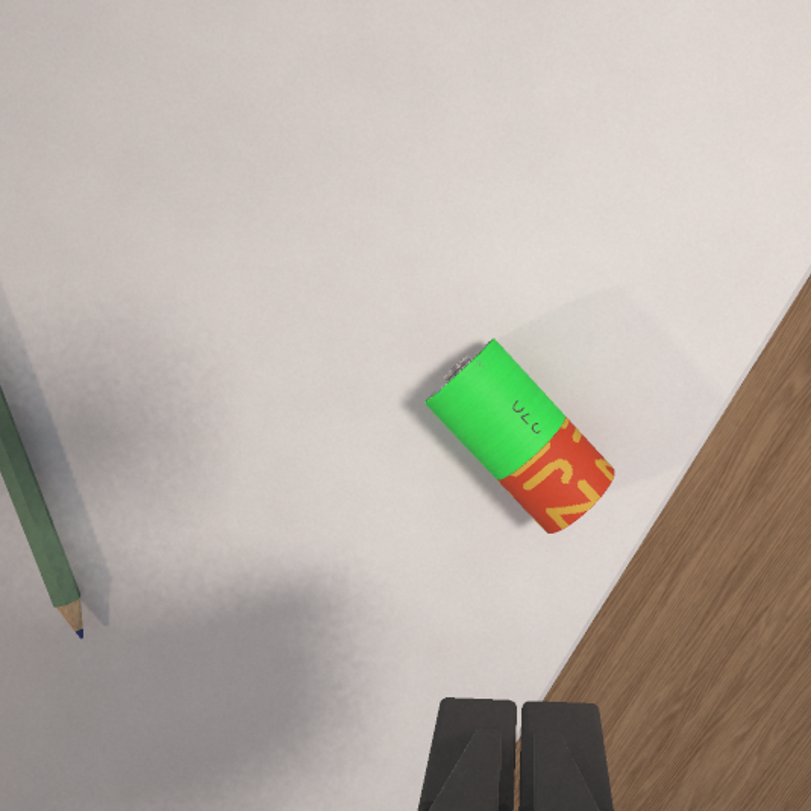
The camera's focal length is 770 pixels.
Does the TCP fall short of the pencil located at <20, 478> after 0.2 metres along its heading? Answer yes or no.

no

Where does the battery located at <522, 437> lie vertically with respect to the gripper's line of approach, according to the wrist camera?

up 0.015 metres

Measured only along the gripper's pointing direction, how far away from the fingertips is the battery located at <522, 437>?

approx. 0.100 metres

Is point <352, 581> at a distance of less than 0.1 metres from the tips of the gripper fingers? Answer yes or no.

no

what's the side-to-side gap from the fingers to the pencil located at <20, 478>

left 0.154 metres

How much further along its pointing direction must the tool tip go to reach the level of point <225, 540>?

approx. 0.132 metres

